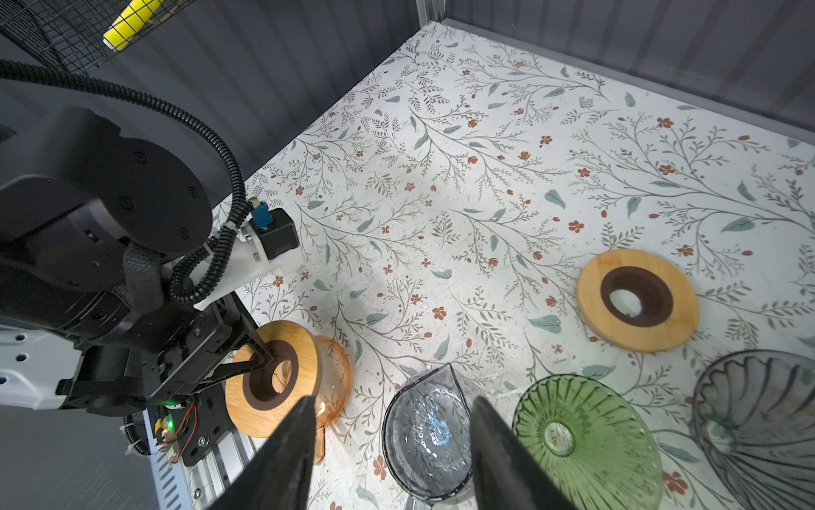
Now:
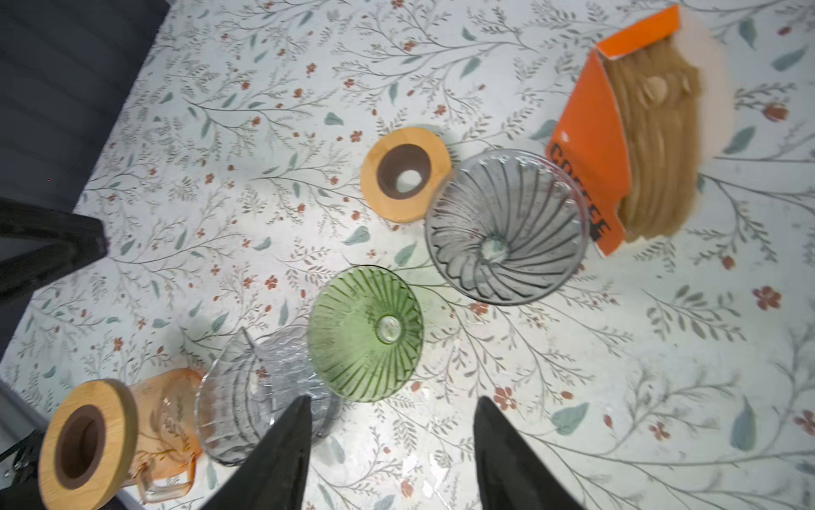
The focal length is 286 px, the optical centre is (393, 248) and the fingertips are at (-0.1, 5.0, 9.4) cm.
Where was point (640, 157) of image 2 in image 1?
out of view
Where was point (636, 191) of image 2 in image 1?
out of view
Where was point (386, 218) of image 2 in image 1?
[589, 325]
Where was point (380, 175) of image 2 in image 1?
[605, 283]
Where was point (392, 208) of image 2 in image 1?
[607, 322]
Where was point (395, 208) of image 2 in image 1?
[613, 326]
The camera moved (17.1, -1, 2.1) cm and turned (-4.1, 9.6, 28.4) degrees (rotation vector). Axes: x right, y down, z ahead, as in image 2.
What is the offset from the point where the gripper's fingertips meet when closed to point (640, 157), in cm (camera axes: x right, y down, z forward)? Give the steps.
Match in image 1: out of view, so can't triangulate
Depth ≈ 19.5 cm
Right of the camera ≈ 16.9 cm
Down from the camera ≈ -5.8 cm
Offset = (right, down, depth) - fingertips = (16.9, -5.8, 19.5) - (-0.1, 5.0, 9.4) = (17.0, -10.8, 10.1) cm
Between the fingers? no
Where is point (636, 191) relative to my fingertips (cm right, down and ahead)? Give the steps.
Match in image 1: out of view, so can't triangulate
Depth ≈ 20.7 cm
Right of the camera ≈ 17.7 cm
Down from the camera ≈ -3.8 cm
Offset = (right, down, depth) - fingertips = (17.7, -3.8, 20.7) - (-0.1, 5.0, 9.4) = (17.8, -8.8, 11.3) cm
Between the fingers? no
